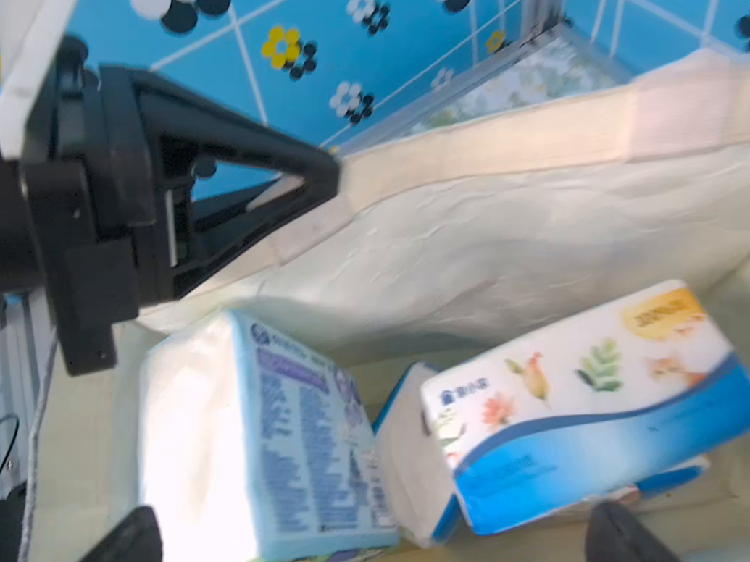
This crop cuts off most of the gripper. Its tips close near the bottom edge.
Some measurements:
Q1. In which lateral direction, left or right, does the white-sided pack at (x=264, y=454) sit relative to the gripper? Use a full sentence.
A1. Compared with the jaws, the white-sided pack at (x=264, y=454) is off to the left.

Q2. In which lateral direction, left or right, does the floral pack at (x=588, y=403) sit relative to the gripper? Use a full sentence.
A2. Compared with the jaws, the floral pack at (x=588, y=403) is off to the right.

Q3. The white-sided pack at (x=264, y=454) — how far ahead of the fingertips along the approach axis? Use a full sentence.
A3. Along the gripper's pointing direction, the white-sided pack at (x=264, y=454) lies ahead of the fingertips by 7.8 cm.

Q4. Given the gripper's current pointing direction, how far ahead of the fingertips is the floral pack at (x=588, y=403)? Use a full sentence.
A4. Along the tool axis, the floral pack at (x=588, y=403) sits beyond the tool tip by 10.3 cm.

